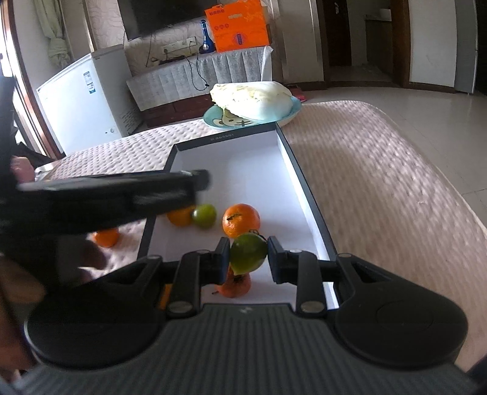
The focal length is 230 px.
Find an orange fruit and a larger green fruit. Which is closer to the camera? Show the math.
Orange fruit: at (240, 218), depth ≈ 22.1 cm
Larger green fruit: at (249, 247), depth ≈ 12.8 cm
Depths: 12.8 < 22.1
Closer to the camera: larger green fruit
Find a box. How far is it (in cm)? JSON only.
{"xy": [251, 163], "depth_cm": 34.2}
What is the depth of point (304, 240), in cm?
22.3
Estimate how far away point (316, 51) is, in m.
1.729
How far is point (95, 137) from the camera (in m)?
1.685
